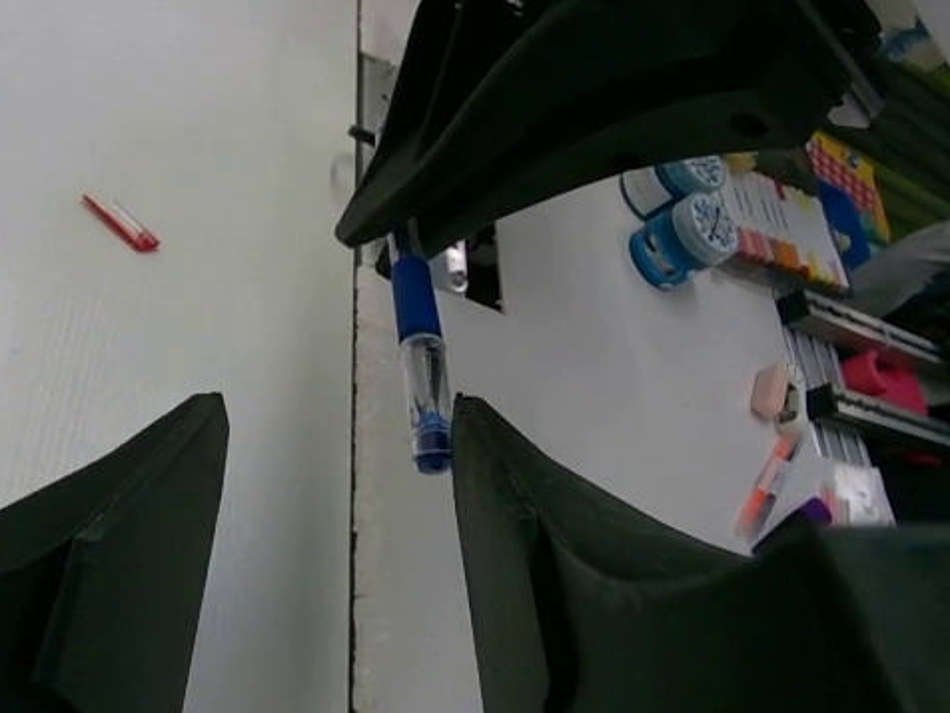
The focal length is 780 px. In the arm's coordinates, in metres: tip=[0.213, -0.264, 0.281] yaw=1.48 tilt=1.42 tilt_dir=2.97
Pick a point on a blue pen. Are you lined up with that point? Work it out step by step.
Blue pen: at (424, 354)
Where the gripper would land if lowered vertically: (82, 626)
Error right in the image ≈ 0.024 m
Error up in the image ≈ 0.020 m
Image right, in the arm's axes = (cos(yaw), sin(yaw)) = (cos(1.48), sin(1.48)) = (0.091, 0.996)
Image up, in the arm's axes = (-sin(yaw), cos(yaw)) = (-0.996, 0.091)
Move = error right * image right + error up * image up = 0.024 * (0.091, 0.996) + 0.020 * (-0.996, 0.091) = (-0.018, 0.026) m
Target = tip + move = (0.213, -0.264) + (-0.018, 0.026) = (0.195, -0.238) m
Distance to move = sqrt((-0.018)^2 + 0.026^2) = 0.032 m
Lined up (within 0.02 m)? 0.032 >= 0.02, so no
